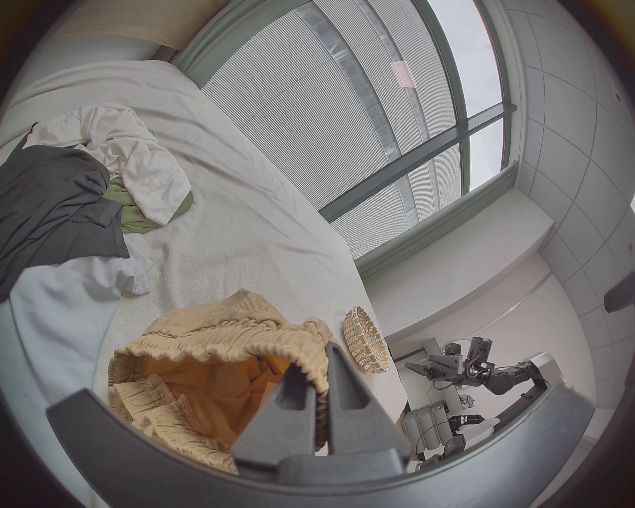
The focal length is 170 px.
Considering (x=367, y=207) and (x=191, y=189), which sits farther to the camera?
(x=367, y=207)

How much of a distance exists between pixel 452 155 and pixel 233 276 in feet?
6.448

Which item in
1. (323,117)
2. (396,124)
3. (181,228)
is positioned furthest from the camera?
(396,124)

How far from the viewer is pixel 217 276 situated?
0.292 m

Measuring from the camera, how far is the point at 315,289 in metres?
0.596

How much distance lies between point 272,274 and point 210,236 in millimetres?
181

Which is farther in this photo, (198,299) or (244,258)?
(244,258)

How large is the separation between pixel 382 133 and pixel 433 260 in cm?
149.4

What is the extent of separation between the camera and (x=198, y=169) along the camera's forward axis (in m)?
0.364

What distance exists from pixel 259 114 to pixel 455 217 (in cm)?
216.2

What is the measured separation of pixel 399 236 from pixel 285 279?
5.369 ft

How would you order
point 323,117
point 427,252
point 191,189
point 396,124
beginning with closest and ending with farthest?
point 191,189 → point 323,117 → point 396,124 → point 427,252

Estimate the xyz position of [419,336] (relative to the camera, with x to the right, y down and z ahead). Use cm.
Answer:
(140.7, 113.2, 198.9)

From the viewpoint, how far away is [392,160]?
4.273ft

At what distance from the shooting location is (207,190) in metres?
0.366

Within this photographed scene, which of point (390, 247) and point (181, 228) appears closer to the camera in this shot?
point (181, 228)

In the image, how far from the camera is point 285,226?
2.166 feet

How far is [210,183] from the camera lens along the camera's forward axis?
38.5cm

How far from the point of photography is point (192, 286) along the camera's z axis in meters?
0.237

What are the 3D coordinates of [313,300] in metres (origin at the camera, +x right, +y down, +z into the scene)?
(-0.011, 0.150, 0.542)

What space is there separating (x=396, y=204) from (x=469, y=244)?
43.34 inches

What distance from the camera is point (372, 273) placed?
6.483 feet

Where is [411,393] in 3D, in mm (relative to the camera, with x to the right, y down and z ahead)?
(1264, 1851, 1693)
